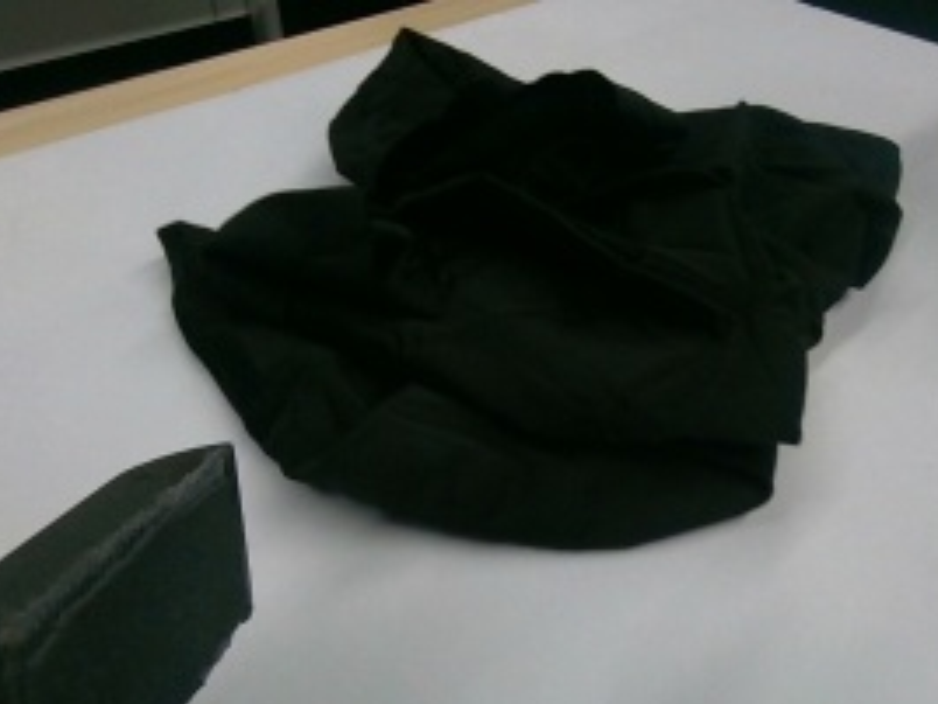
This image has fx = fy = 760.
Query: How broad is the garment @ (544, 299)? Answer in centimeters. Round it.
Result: 14cm
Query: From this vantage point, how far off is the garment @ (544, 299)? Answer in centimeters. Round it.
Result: It's about 23cm away.
